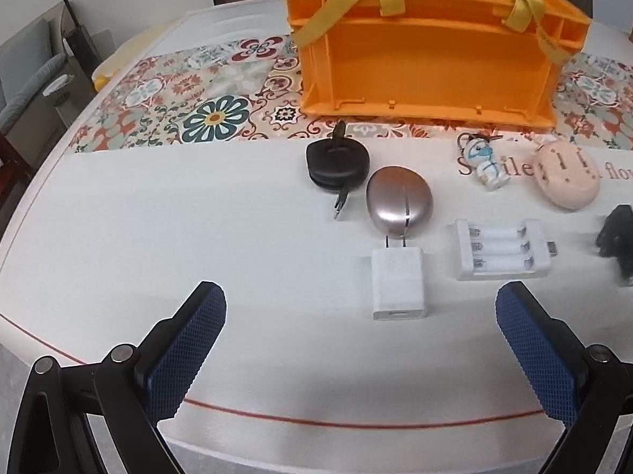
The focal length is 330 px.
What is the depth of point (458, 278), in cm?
22.8
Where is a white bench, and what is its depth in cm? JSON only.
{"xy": [257, 362], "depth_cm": 19.2}
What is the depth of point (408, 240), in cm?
25.4
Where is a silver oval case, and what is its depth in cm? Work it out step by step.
Pixel: (400, 200)
Opposite edges: (370, 219), (424, 179)
Span in the image = sqrt((424 - 370)^2 + (219 - 179)^2) = 67 px
True span ≈ 5.4 cm
Distance = focal length * true span / span in the image = 330 * 5.4 / 67 = 26.6 cm
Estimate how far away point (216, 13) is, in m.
0.68
